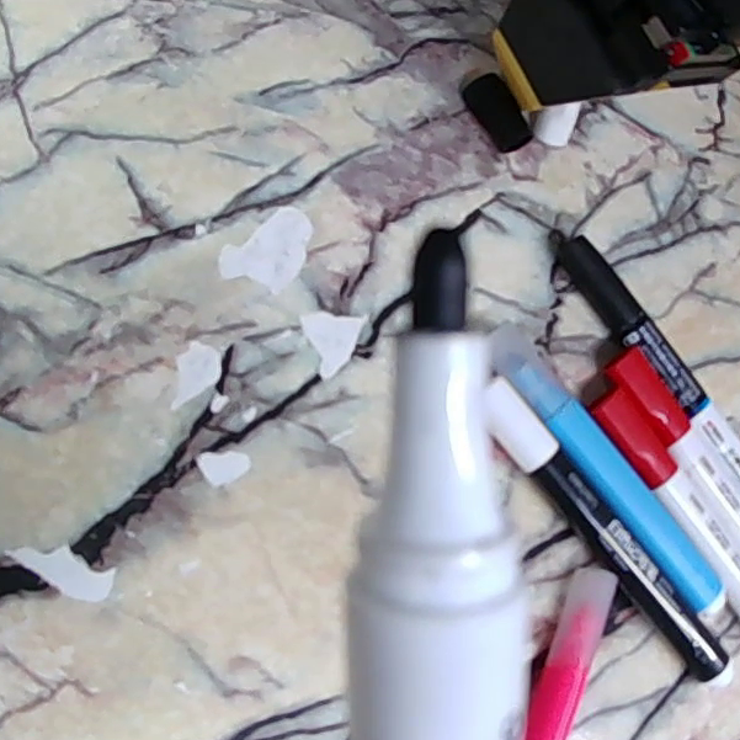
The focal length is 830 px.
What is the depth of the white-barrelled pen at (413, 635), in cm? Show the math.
Real span ~ 1.4 cm
Endpoints: (347, 635), (531, 635)
Span in the image = 531 - 347 = 184 px
Distance = focal length * real span / span in the image = 830 * 1.4 / 184 = 6.3 cm
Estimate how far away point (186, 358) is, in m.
0.244
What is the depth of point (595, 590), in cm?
26.7
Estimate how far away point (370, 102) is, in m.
0.300
